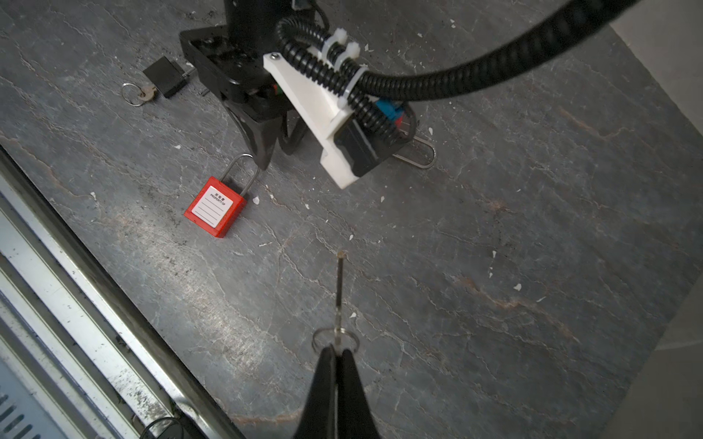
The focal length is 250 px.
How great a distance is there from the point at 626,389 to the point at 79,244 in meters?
0.646

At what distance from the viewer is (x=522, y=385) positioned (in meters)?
0.290

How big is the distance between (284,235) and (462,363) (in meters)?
0.244

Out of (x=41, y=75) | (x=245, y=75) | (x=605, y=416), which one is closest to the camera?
(x=245, y=75)

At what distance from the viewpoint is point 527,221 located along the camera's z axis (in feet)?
1.036

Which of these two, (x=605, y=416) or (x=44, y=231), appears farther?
(x=605, y=416)

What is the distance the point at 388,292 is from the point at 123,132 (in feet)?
1.068

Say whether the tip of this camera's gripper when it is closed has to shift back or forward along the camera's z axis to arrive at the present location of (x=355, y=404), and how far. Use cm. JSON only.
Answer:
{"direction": "back", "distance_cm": 2.8}

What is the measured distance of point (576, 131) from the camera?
34.3cm

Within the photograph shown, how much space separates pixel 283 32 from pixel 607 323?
1.549ft

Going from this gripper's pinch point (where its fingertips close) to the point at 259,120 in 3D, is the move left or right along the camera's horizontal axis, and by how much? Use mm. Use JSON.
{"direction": "left", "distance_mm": 52}

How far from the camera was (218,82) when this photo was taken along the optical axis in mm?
155

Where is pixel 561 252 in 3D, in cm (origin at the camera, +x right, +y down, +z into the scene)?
(29.0, 4.0, 31.8)

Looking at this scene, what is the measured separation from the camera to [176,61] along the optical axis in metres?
0.276

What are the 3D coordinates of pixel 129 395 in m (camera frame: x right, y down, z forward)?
(-0.195, 0.156, 0.233)

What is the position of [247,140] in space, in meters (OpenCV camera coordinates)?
(-0.082, -0.068, 0.229)

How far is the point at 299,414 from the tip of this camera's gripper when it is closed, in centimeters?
21.1

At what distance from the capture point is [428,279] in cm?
28.8

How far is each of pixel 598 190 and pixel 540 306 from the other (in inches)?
6.93

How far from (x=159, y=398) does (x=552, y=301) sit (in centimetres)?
44.9

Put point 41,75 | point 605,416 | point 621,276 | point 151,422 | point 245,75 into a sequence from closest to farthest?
point 245,75, point 151,422, point 41,75, point 605,416, point 621,276

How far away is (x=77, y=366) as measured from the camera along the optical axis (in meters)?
0.230

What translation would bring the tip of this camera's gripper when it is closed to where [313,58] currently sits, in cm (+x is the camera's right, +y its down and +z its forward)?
(-1.1, -13.4, 4.2)

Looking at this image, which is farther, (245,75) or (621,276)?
(621,276)

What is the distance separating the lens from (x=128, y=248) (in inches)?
9.75

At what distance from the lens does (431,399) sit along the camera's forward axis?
273 millimetres
